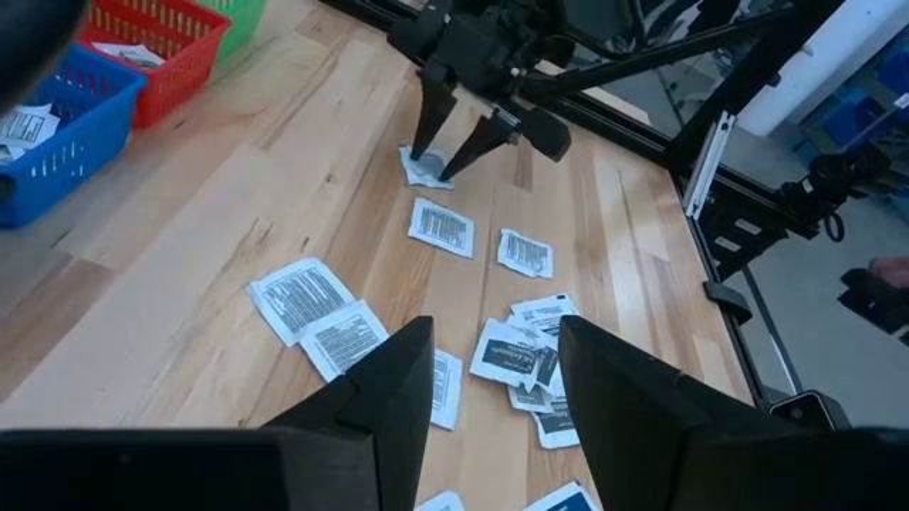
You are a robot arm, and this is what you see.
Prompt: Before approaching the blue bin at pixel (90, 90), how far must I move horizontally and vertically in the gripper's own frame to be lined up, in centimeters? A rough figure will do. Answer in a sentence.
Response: Move the gripper 25 cm to the left and 6 cm up.

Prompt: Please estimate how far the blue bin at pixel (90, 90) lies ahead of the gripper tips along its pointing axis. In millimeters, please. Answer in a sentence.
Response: Only counting the approach direction, the blue bin at pixel (90, 90) is forward of the fingertip plane by 214 mm.

